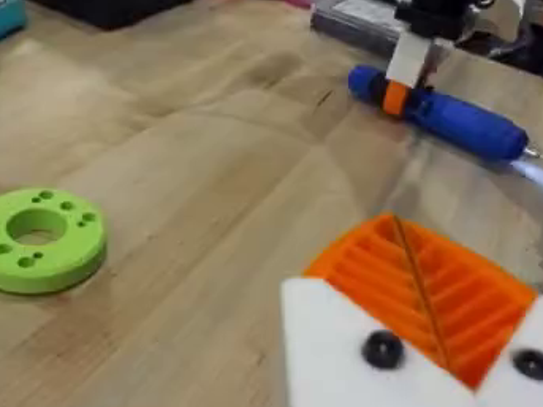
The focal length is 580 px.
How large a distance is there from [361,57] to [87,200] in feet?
1.595

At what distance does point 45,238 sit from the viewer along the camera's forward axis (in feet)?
1.277

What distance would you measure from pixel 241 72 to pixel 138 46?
0.411 feet

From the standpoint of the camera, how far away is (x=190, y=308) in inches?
14.62

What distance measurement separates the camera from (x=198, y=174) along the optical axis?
49.4 cm

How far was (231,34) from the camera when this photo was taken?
0.771 metres

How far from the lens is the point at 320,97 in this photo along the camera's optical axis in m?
0.668

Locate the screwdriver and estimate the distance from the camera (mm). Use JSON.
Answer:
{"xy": [442, 113], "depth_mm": 626}

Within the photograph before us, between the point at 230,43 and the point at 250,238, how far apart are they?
1.246ft

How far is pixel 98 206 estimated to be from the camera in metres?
0.434

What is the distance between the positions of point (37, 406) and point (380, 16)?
717mm

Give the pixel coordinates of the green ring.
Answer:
(37, 238)

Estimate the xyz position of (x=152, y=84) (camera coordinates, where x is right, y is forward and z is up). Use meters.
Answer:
(-0.126, 0.610, 0.126)

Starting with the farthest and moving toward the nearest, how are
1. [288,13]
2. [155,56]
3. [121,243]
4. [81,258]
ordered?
[288,13] > [155,56] > [121,243] > [81,258]

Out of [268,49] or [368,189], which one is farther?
[268,49]

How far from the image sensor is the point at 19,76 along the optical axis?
56.6 centimetres

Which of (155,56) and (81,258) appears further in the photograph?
(155,56)

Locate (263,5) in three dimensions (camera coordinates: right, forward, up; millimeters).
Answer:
(-13, 885, 301)

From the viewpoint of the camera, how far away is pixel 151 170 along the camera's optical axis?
48.6 centimetres
